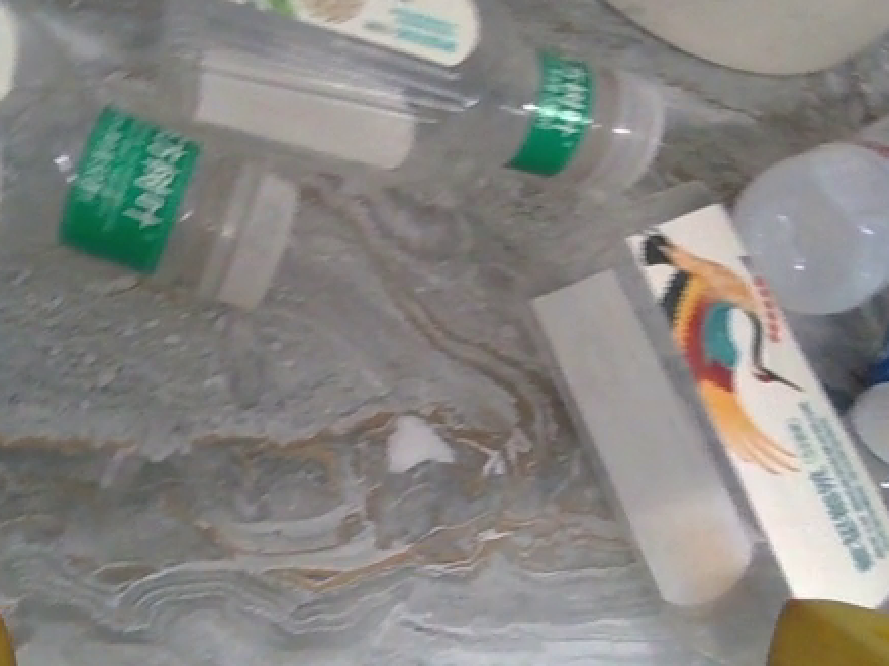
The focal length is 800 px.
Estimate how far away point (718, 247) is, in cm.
22.5
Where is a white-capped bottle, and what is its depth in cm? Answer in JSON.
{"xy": [839, 218], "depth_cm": 25.4}
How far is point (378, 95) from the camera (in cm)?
23.0
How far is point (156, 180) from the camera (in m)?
0.208
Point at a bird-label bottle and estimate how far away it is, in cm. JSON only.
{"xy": [740, 483], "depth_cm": 21.0}
